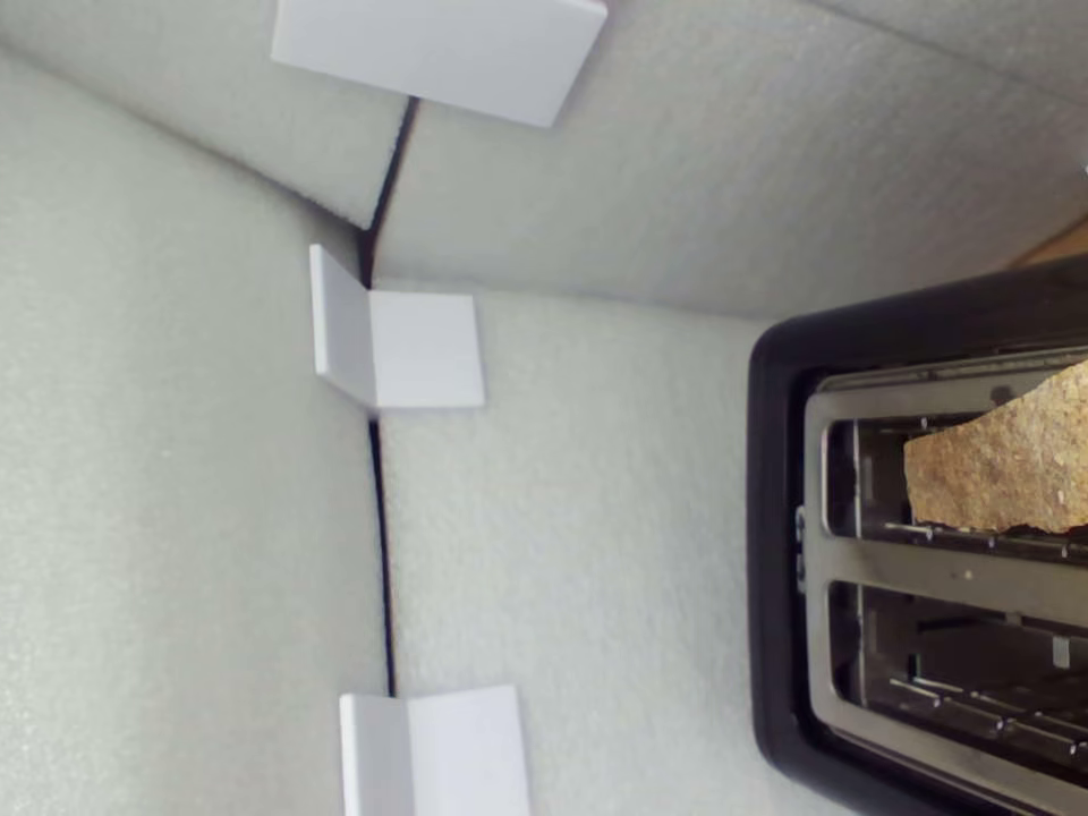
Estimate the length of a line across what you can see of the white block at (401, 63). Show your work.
Physical span ≈ 12.7 cm
Edge pixels: (287, 63), (581, 63)
Span in pixels = 581 - 287 = 294 px
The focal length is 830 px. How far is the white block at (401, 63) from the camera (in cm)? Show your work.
Distance from the camera = focal length * physical span / span in pixels = 830 * 12.7 / 294 = 35.9 cm
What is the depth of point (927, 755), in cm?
35.5
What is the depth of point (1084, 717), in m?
0.350
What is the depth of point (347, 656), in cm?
39.2
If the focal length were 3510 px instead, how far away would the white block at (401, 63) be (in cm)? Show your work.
Distance from the camera = focal length * physical span / span in pixels = 3510 * 12.7 / 294 = 151.6 cm
